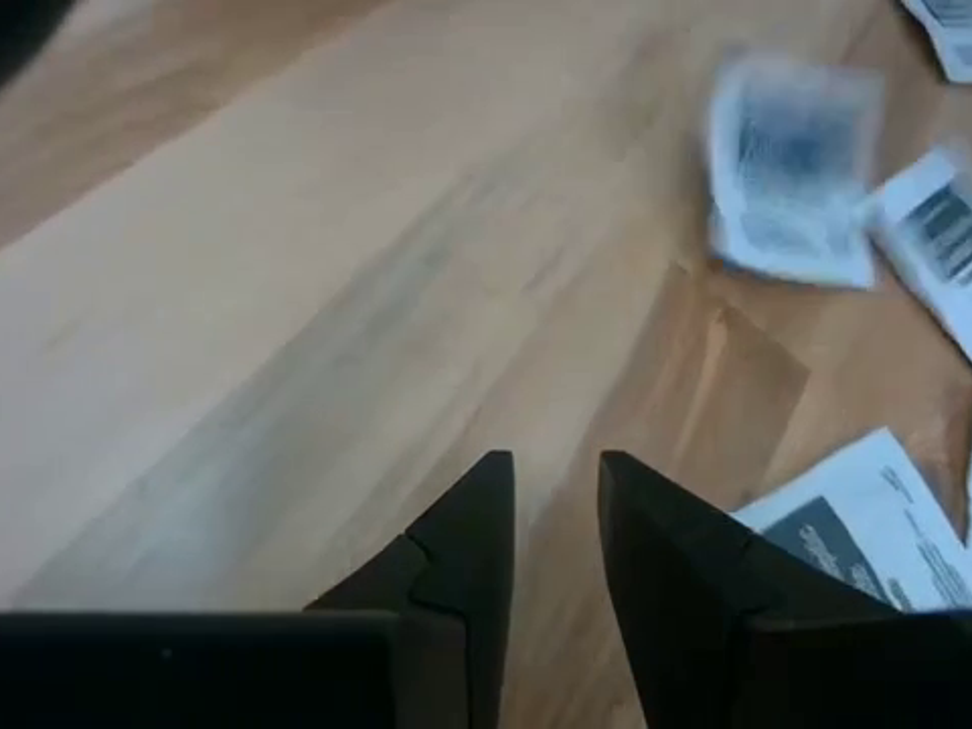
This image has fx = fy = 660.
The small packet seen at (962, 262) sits 5.6 inches from the gripper's fingertips.
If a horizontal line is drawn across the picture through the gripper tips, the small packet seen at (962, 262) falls above it.
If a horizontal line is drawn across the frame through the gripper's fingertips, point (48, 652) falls below it.
